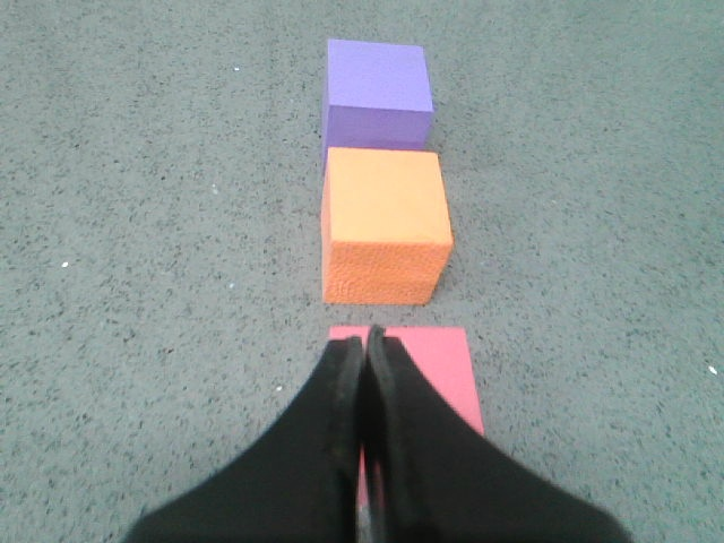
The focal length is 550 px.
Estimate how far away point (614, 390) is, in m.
0.299
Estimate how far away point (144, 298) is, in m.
0.297
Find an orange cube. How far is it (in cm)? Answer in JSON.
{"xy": [386, 217], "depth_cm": 27.3}
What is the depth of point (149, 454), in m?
0.253
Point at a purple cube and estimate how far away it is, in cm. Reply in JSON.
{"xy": [378, 96], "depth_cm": 32.4}
